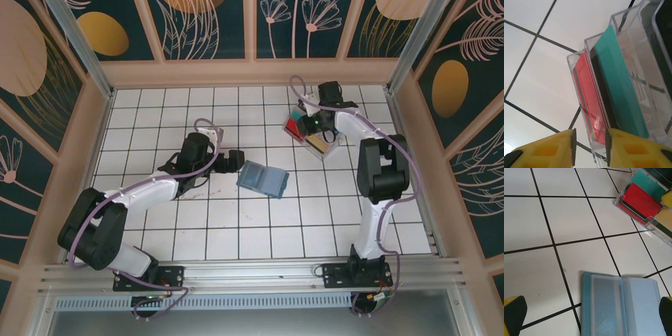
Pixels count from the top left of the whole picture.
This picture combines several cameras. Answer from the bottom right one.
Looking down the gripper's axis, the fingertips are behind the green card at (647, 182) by 10.4 inches.
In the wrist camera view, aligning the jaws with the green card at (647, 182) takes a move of 4.7 inches to the right and 3.0 inches up.
